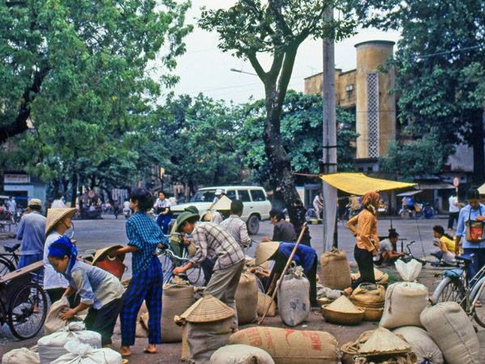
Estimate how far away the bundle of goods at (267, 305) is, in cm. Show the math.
Edge pixels: (260, 291), (260, 316)
Real size ~ 31.7 cm
Size in pixels = 316 - 291 = 25 px
Focal length ~ 660 px
Depth = focal length * real size / size in pixels = 660 * 31.7 / 25 = 836.9 cm
